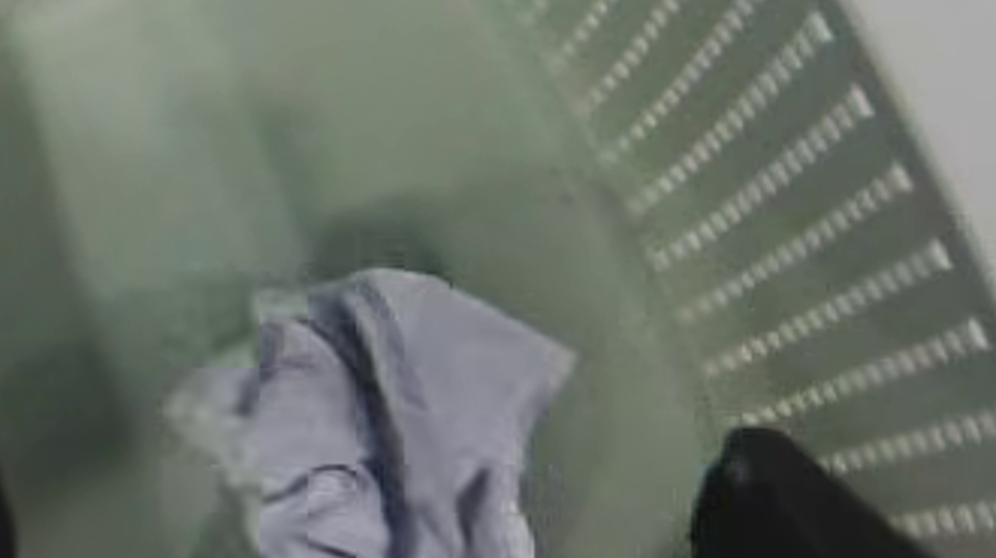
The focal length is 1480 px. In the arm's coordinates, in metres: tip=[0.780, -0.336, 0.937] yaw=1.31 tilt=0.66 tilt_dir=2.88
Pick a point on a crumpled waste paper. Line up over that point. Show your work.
Crumpled waste paper: at (372, 556)
Where the gripper would land: (338, 490)
Offset right in the picture ≈ 0.005 m
Offset up in the picture ≈ -0.009 m
Picture right, in the arm's axes = (cos(yaw), sin(yaw)) = (cos(1.31), sin(1.31)) = (0.258, 0.966)
Picture up, in the arm's axes = (-sin(yaw), cos(yaw)) = (-0.966, 0.258)
Move = offset right × picture right + offset up × picture up = 0.005 × (0.258, 0.966) + (-0.009) × (-0.966, 0.258) = (0.010, 0.003) m
Goal = tip + move = (0.780, -0.336) + (0.010, 0.003) = (0.790, -0.333) m
Distance to move = √(0.010² + 0.003²) = 0.010 m
Lined up to begin with (within 0.02 m)? 0.010 < 0.02, so yes
